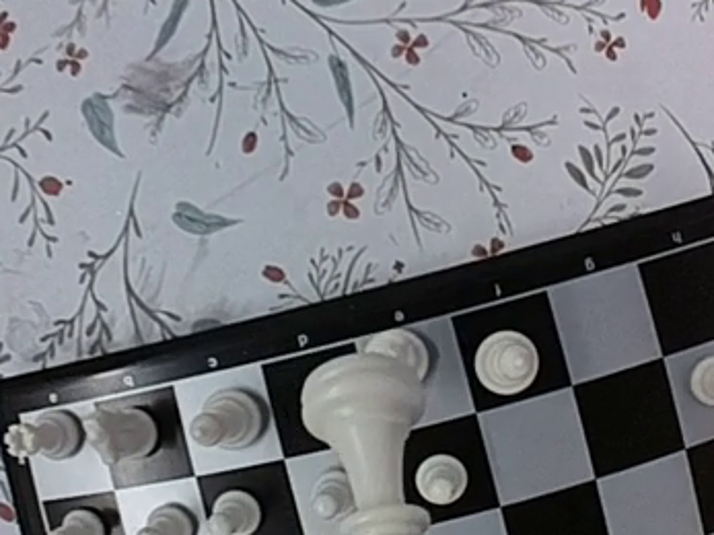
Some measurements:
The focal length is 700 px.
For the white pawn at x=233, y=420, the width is 2 centimetres.
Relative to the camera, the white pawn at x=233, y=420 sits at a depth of 21 centimetres.
